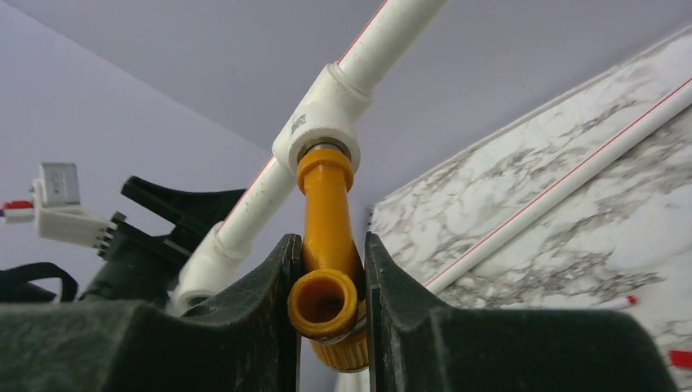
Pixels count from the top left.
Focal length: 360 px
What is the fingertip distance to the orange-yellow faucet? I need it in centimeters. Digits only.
4.0
